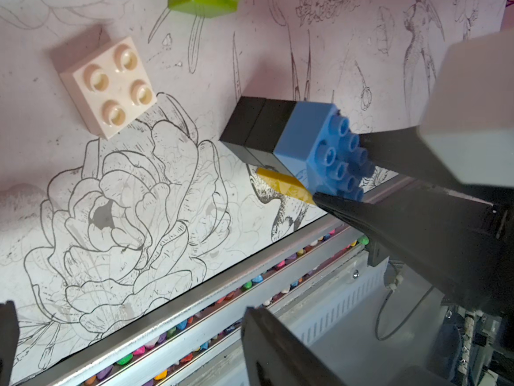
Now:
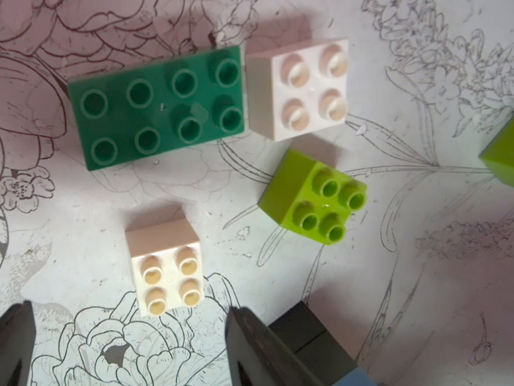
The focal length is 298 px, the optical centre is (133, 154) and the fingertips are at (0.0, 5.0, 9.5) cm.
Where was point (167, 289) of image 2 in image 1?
[120, 100]
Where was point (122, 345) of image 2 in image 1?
[106, 203]
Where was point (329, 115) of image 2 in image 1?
out of view
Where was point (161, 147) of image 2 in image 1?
out of view
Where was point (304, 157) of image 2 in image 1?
out of view
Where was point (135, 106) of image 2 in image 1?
out of view
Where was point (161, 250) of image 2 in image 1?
[99, 57]
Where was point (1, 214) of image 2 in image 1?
out of view
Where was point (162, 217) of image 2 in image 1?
[88, 45]
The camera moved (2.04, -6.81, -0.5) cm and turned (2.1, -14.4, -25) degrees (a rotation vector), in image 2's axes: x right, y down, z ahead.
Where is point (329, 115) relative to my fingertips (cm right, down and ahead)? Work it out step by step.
In image 1: out of view, so can't triangulate
Depth by eye: about 11.9 cm
Right of the camera = (x - centre x) * depth / focal length = (329 - 133) * 11.9 / 298 = 7.8 cm
Down from the camera = (y - centre y) * depth / focal length = (115 - 154) * 11.9 / 298 = -1.6 cm
Offset = (right, down, depth) - fingertips = (7.8, -1.6, 11.9) - (0.0, 5.0, 9.5) = (7.8, -6.6, 2.4) cm
Would the fingertips close on that exact spot? no
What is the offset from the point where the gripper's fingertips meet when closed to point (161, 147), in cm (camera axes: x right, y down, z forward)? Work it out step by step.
In image 1: out of view, so can't triangulate
Depth by eye: about 11.4 cm
Right of the camera = (x - centre x) * depth / focal length = (161 - 133) * 11.4 / 298 = 1.1 cm
Down from the camera = (y - centre y) * depth / focal length = (147 - 154) * 11.4 / 298 = -0.3 cm
Offset = (right, down, depth) - fingertips = (1.1, -0.3, 11.4) - (0.0, 5.0, 9.5) = (1.1, -5.3, 1.9) cm
Would the fingertips close on that exact spot? no
